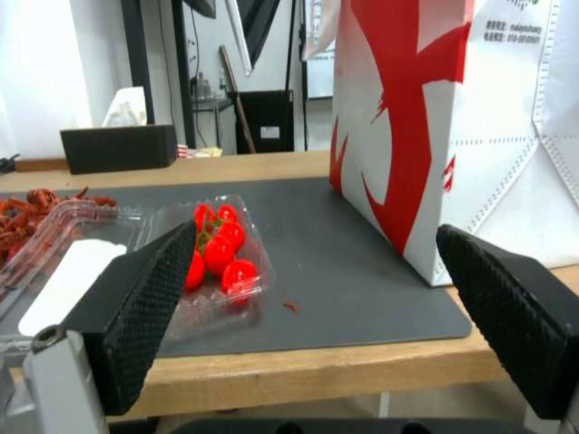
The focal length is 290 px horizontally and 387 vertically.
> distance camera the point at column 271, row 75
2.633 m
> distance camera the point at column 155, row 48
1.007 m
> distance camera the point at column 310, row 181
0.562 m
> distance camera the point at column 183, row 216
0.373 m
